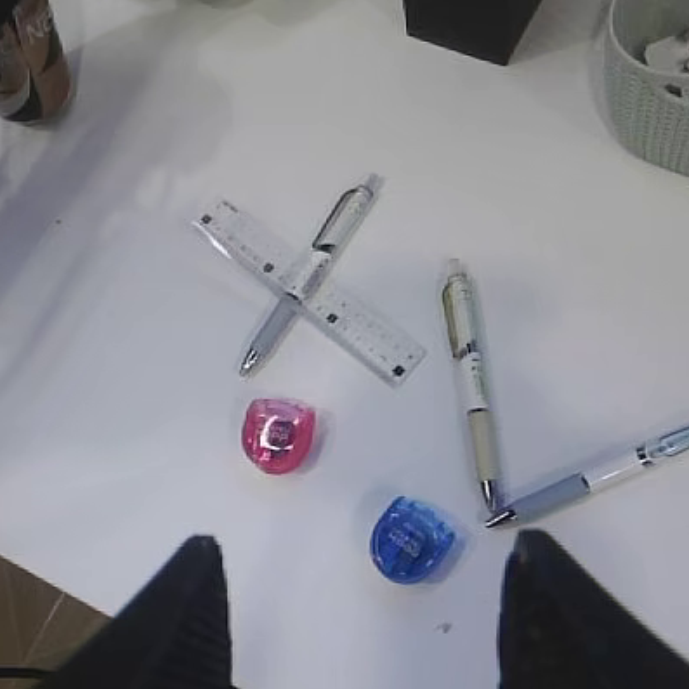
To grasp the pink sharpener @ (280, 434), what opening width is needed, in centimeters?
4.1 cm
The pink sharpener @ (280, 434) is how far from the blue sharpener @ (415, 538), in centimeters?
9.3 cm
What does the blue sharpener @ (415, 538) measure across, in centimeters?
4.1 cm
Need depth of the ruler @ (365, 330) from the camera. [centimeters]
49.2 cm
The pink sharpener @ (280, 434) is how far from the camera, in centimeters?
46.0 cm
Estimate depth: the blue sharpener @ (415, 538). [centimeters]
43.0 cm
